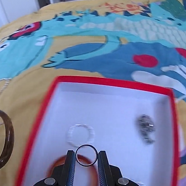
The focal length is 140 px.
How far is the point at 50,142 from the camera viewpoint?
0.678 ft

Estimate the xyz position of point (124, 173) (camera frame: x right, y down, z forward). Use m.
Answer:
(0.046, 0.109, 0.166)

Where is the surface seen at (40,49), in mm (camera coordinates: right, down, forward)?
(-165, -146, 417)

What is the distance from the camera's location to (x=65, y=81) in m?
0.249

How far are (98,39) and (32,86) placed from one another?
23.4cm

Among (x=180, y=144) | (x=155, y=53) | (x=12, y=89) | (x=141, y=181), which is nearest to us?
(x=141, y=181)

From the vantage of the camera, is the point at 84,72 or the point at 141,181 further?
the point at 84,72

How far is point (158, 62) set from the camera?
1.012ft

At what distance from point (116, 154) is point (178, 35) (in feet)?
1.587

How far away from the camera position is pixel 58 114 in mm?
238

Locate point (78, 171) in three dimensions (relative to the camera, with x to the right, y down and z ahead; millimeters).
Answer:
(-19, 110, 173)

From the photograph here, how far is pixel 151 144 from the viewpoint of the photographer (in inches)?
7.38

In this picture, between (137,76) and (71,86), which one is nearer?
(71,86)

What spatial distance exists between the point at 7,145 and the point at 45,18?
759 millimetres

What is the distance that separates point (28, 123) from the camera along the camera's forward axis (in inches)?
9.26

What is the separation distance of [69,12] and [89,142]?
679mm

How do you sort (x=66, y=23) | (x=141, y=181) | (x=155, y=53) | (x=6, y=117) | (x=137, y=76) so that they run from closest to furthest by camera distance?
1. (x=6, y=117)
2. (x=141, y=181)
3. (x=137, y=76)
4. (x=155, y=53)
5. (x=66, y=23)

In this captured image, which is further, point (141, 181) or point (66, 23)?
point (66, 23)

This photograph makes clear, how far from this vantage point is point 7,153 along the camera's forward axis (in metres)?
0.111

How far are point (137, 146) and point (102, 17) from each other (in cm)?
56.8

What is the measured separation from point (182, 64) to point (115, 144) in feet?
0.890

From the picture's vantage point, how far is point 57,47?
404 millimetres

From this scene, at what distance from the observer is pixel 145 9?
631 millimetres
